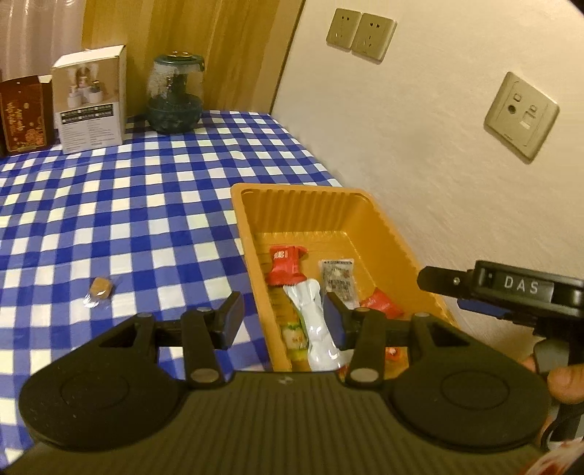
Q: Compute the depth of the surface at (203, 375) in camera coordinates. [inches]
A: It's roughly 2.3 inches from the lens.
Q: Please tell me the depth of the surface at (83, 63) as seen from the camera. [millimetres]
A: The camera is 299 millimetres from the surface at (83, 63).
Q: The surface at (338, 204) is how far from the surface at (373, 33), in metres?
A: roughly 0.323 metres
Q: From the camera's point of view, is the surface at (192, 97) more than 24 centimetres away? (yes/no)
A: Yes
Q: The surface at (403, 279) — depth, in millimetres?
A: Somewhere near 320 millimetres.
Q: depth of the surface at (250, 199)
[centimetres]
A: The camera is 34.3 centimetres from the surface at (250, 199).
